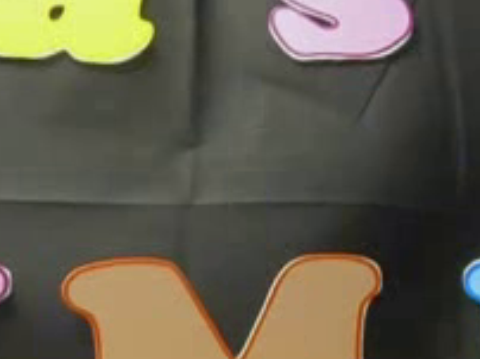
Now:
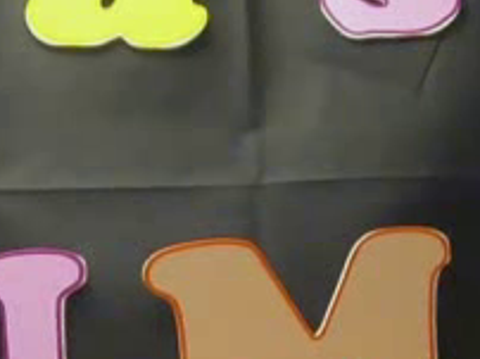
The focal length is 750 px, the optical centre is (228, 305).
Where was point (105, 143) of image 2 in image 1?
[42, 156]
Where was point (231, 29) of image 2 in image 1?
[177, 46]
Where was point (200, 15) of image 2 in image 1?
[146, 31]
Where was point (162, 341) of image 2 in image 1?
[81, 357]
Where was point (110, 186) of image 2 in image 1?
[44, 199]
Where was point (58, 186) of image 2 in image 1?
out of view
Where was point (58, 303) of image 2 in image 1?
out of view
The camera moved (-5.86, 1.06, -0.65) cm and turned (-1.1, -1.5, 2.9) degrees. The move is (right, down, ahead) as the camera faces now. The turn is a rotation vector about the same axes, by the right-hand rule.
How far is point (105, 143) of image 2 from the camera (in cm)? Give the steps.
Same point in image 1: (42, 156)
Lens distortion: too large to triangulate
Estimated depth ≈ 81.2 cm
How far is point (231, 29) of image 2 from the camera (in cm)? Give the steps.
Same point in image 1: (177, 46)
Lens distortion: too large to triangulate
Estimated depth ≈ 84.8 cm
